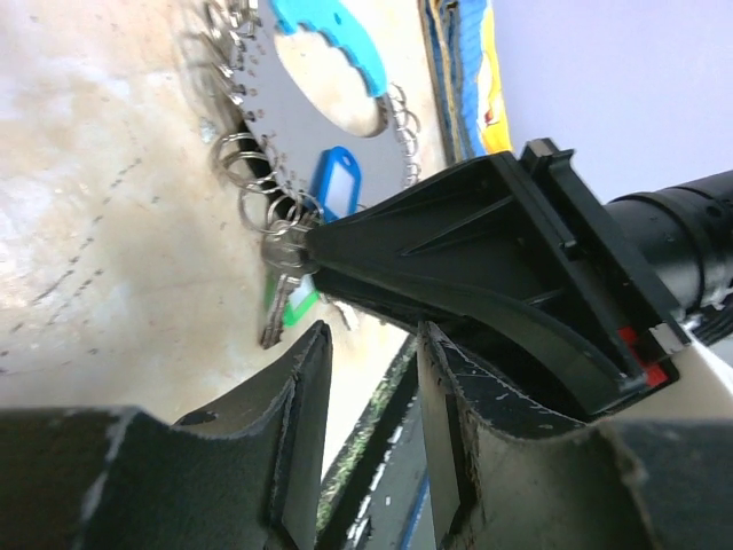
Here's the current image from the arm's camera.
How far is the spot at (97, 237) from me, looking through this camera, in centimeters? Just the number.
12.1
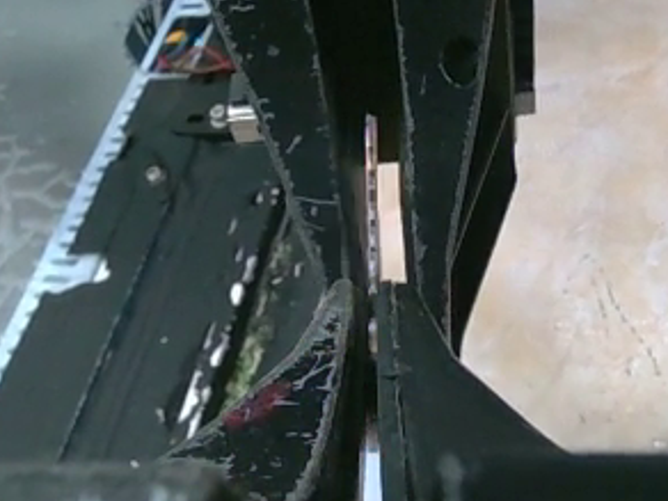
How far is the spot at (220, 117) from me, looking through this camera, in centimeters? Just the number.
52.2
